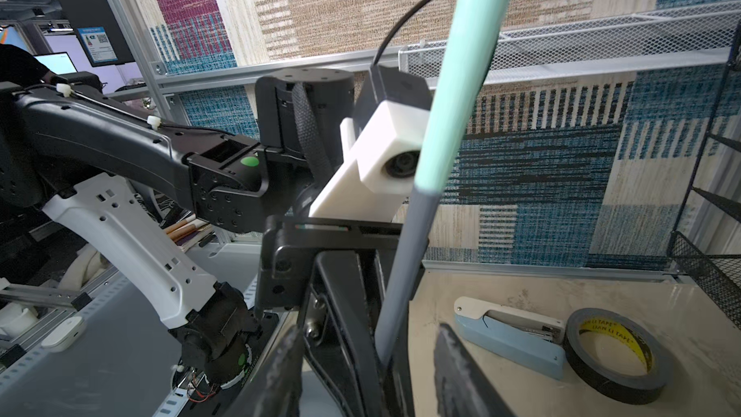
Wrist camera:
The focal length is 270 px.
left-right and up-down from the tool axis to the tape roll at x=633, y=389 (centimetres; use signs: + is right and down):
31.2, 25.8
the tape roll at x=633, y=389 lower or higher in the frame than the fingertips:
lower
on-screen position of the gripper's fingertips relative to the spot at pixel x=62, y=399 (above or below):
above
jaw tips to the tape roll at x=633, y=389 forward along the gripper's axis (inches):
5.2
